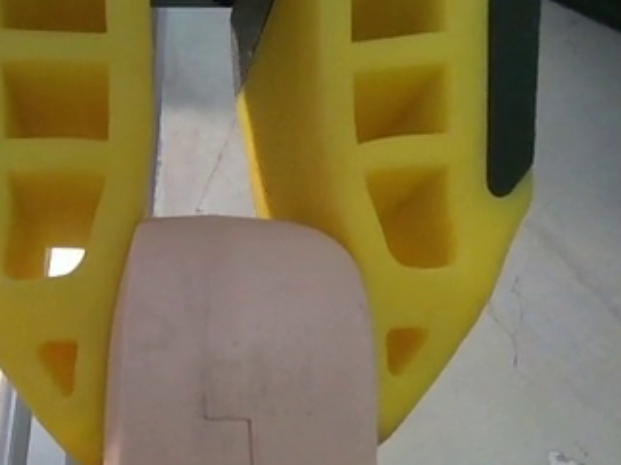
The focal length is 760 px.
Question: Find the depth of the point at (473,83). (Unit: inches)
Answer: approx. 3.4 in

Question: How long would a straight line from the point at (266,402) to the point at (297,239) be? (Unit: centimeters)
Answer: approx. 1.8 cm

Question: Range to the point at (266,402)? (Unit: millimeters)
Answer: approx. 68 mm

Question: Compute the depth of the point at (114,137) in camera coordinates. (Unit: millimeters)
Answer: approx. 79 mm

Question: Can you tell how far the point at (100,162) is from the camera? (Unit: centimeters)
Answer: approx. 7.8 cm

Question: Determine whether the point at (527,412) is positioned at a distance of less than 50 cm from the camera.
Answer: yep

